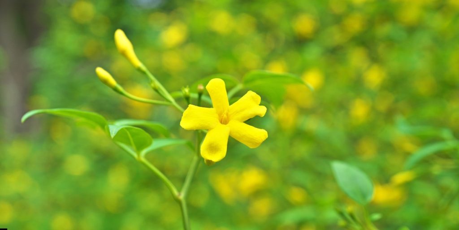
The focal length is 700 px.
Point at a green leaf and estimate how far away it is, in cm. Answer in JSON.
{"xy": [71, 115], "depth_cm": 24.1}
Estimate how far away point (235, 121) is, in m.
0.225
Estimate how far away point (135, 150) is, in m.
0.244
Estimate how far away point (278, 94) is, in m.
0.273
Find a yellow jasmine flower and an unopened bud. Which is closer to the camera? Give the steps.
Yellow jasmine flower: at (225, 121), depth ≈ 22.5 cm
Unopened bud: at (126, 48), depth ≈ 27.0 cm
Depths: 22.5 < 27.0
Closer to the camera: yellow jasmine flower
